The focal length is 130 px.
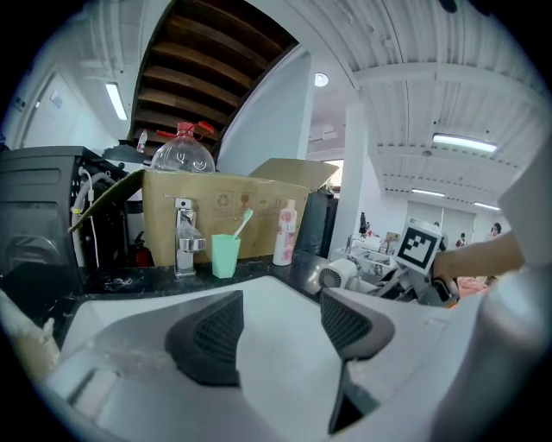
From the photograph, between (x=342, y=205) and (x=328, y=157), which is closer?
(x=342, y=205)

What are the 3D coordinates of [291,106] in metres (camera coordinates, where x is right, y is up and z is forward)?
(0.095, 0.953, 0.843)

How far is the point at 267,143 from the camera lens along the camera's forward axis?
1.02m

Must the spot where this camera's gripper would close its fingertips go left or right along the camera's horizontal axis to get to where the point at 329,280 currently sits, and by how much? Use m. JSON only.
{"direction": "right", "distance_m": 0.102}

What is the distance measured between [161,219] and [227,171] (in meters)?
1.59

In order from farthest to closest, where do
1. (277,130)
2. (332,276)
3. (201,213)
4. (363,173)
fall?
(363,173) > (277,130) > (201,213) > (332,276)

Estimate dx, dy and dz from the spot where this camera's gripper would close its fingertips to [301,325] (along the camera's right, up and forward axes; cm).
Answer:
(2.8, -11.4, 7.2)

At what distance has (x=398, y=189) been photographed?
3.91m

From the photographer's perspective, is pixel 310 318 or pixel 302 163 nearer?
pixel 310 318

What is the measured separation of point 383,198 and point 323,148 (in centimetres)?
324.1

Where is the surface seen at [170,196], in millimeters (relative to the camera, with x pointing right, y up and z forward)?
(-244, 61, 238)

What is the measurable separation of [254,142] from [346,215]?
1231 mm

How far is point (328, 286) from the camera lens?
26.2 cm

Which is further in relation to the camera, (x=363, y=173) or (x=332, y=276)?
(x=363, y=173)

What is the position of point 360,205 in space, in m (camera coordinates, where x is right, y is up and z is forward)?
(0.910, 0.210, 1.307)

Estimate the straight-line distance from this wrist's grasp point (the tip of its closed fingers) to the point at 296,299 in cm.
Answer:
18.6

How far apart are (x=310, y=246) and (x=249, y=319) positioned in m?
1.02

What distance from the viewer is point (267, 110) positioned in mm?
1055

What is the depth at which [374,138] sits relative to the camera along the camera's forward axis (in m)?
1.98

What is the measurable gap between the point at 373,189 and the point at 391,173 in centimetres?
151.8

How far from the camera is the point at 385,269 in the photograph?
0.66 m

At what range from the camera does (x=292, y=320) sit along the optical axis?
7.49 inches

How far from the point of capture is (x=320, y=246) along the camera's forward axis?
1322 mm

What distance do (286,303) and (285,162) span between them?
31.65 inches

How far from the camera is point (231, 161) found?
152.2 cm

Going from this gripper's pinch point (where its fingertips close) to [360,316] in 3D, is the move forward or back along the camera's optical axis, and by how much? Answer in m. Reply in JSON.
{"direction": "back", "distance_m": 0.049}

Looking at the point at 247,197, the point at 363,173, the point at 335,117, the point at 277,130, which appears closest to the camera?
the point at 247,197
